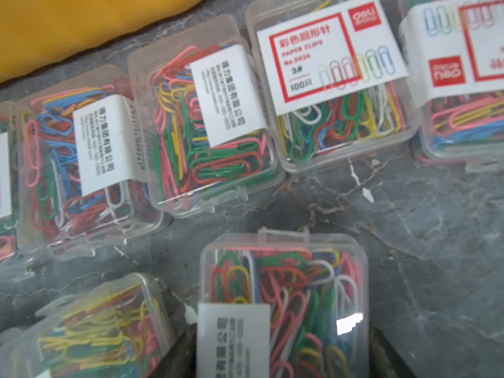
Distance from the claw tips to the yellow storage box at 29,6 is estimated at 15.8 cm.
